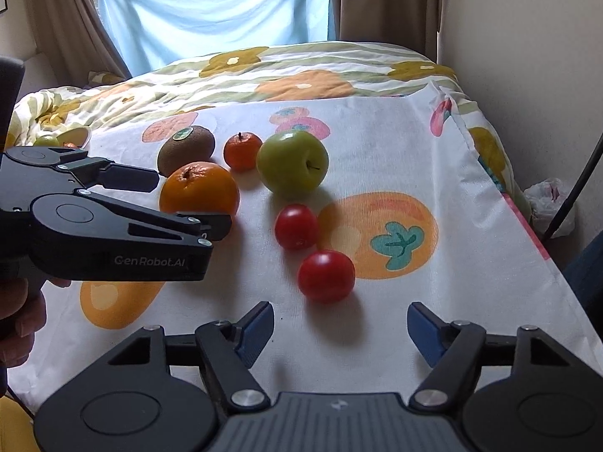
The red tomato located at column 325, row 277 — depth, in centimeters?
I'd say 16.8 centimeters.
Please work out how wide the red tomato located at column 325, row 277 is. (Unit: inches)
Approximately 1.3 inches.
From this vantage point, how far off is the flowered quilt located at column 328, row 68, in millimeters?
Roughly 922 millimeters from the viewpoint.
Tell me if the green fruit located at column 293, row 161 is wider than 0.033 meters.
yes
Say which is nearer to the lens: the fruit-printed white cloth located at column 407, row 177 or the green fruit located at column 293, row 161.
Pretty sure it's the green fruit.
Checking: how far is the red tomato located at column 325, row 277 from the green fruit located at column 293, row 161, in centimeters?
Estimated: 9.1 centimeters.
